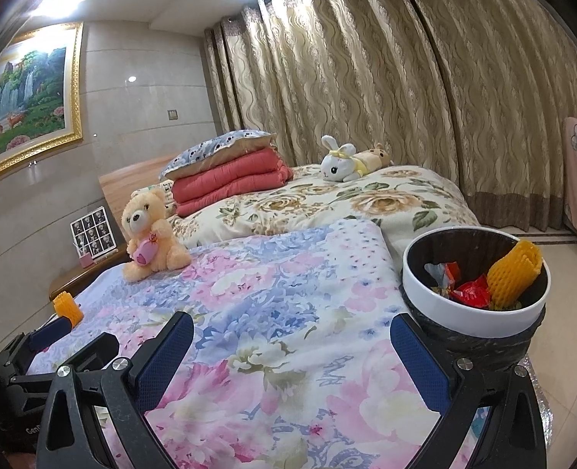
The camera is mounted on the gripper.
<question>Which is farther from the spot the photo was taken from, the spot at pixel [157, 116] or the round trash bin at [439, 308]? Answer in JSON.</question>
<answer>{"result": "spot at pixel [157, 116]"}</answer>
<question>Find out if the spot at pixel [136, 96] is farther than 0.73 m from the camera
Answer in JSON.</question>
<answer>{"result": true}</answer>
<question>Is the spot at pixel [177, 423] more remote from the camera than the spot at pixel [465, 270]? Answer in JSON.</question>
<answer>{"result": false}</answer>
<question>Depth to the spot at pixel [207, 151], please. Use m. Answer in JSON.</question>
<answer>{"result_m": 1.017}</answer>
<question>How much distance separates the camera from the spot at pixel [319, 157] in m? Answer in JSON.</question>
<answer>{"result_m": 1.637}</answer>
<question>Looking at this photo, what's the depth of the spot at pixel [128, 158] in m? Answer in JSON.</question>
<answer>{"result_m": 1.266}</answer>
